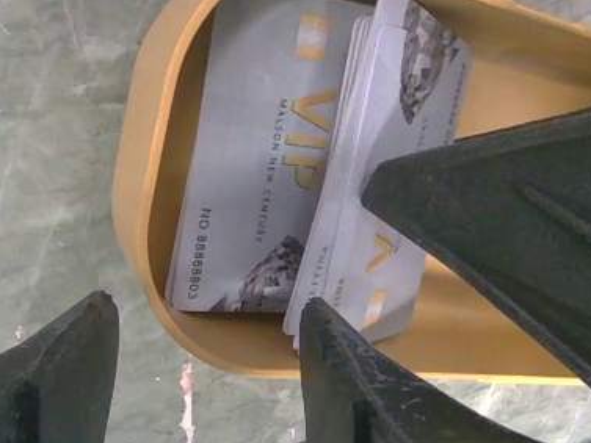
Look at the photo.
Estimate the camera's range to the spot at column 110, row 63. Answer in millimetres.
172 millimetres.
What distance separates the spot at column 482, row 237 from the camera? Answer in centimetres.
15.3 centimetres.
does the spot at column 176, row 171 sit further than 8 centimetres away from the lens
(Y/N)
Y.
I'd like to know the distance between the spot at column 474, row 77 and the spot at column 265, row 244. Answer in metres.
0.092 metres.
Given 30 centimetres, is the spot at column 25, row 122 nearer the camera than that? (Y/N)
Y.
